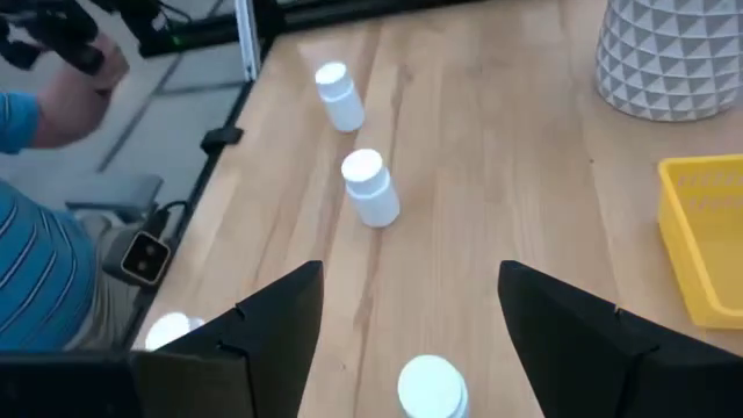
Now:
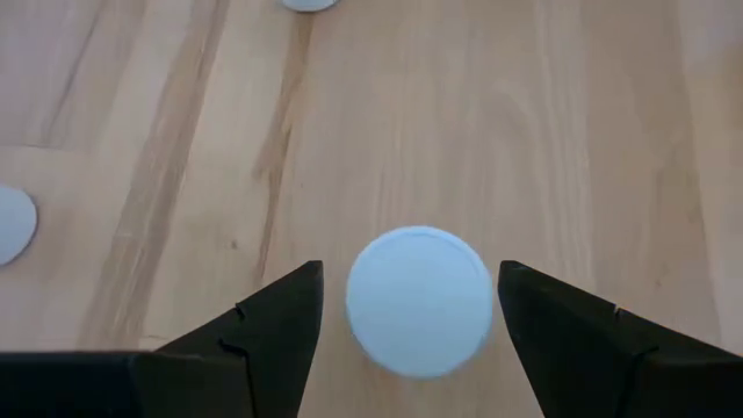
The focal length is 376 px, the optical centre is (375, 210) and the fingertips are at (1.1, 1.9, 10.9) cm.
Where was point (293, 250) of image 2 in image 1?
[376, 370]
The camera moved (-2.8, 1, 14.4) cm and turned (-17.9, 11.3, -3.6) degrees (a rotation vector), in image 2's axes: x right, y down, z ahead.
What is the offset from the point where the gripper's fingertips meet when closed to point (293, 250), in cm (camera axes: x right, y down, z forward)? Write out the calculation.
In image 1: (376, 370)
Lens distortion: small
With the camera's turn undone = (376, 370) rotated by (17.9, -11.3, 3.6) degrees = (297, 243)
Parallax in y = 243 - 250 = -7 px, too small to triangulate
Depth by eye ≈ 16.6 cm
Right of the camera = (x - centre x) · depth / focal length = (293 - 375) · 16.6 / 376 = -3.6 cm
Down from the camera = (y - centre y) · depth / focal length = (250 - 210) · 16.6 / 376 = 1.8 cm
Offset = (right, down, depth) - fingertips = (-3.6, 1.8, 16.6) - (1.1, 1.9, 10.9) = (-4.7, -0.1, 5.7) cm
Between the fingers? no
